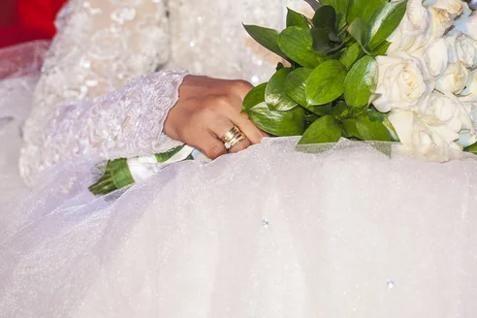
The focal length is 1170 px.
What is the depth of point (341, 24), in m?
1.080
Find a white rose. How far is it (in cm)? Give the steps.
Location: (423, 137)
Endpoints: (388, 117), (457, 152)
Size in the image = sqrt((457 - 388)**2 + (152 - 117)**2) = 77 px
Real size ~ 7.0 cm
Distance from the camera = focal length * real size / size in the image = 1170 * 7.0 / 77 = 106.4 cm
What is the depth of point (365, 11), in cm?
107.0
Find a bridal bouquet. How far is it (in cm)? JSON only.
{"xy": [375, 67], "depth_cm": 104.0}
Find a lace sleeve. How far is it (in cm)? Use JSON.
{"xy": [108, 43], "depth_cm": 142.9}
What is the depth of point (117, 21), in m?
1.436
